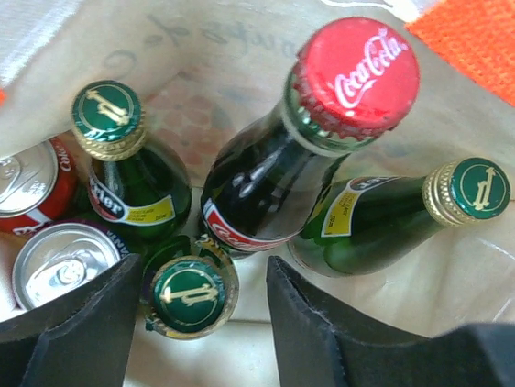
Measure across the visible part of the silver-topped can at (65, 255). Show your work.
Real span ≈ 5.5 cm
Edges: (12, 282), (111, 233)
Apparent span = √((111 - 12)² + (282 - 233)²) = 110 px
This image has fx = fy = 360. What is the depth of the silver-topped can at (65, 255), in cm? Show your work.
Distance from the camera = focal length · real span / apparent span = 360 · 5.5 / 110 = 18.0 cm
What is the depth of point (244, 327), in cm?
29.9
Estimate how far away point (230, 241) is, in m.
0.186
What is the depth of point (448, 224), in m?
0.148
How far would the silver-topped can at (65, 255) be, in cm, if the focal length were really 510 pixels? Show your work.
Distance from the camera = focal length · real span / apparent span = 510 · 5.5 / 110 = 25.5 cm
